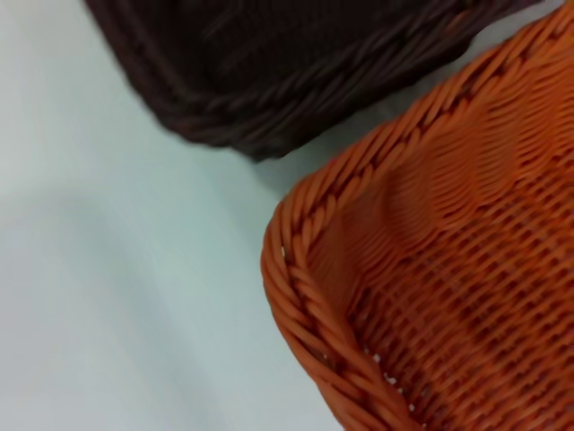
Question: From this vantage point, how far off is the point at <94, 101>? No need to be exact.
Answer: 0.29 m.

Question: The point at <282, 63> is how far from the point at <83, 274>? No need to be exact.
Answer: 0.15 m.

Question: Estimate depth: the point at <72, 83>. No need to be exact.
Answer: 0.30 m.

